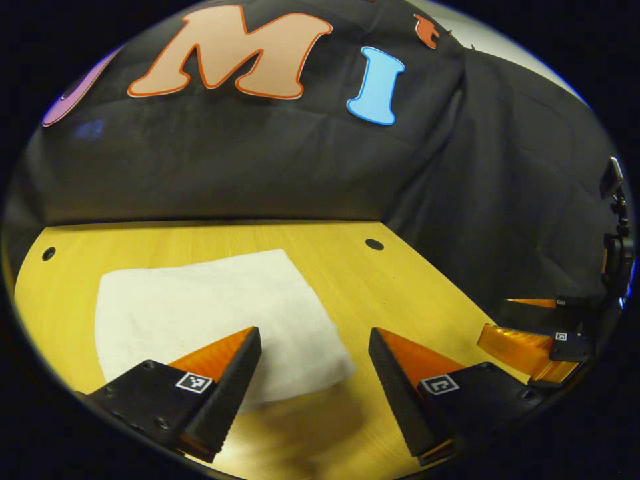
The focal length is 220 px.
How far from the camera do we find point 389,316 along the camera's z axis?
0.29m

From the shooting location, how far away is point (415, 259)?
46.3 cm

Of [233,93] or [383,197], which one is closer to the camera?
[233,93]

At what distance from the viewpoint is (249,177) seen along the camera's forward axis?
0.38m

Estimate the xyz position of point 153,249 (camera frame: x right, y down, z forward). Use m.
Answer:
(-0.328, 0.018, 0.326)

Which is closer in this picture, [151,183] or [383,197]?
[151,183]

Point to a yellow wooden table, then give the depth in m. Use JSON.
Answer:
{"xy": [359, 280], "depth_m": 0.360}

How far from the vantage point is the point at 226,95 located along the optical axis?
25.3 cm

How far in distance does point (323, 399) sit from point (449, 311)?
0.28 m

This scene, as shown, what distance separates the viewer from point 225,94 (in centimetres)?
25.1

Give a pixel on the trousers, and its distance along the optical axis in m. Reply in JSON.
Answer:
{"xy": [205, 313], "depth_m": 0.239}

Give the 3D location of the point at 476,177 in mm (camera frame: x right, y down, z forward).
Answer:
(495, -230, 516)

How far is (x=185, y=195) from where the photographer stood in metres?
0.35

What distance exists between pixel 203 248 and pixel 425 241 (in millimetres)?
678

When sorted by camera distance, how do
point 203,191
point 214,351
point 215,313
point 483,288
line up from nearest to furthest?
point 214,351
point 215,313
point 203,191
point 483,288

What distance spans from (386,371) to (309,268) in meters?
0.28

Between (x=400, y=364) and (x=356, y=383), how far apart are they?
5.83 inches

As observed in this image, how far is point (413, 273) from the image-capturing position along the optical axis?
40.8 centimetres

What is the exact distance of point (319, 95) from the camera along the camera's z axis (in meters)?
0.32
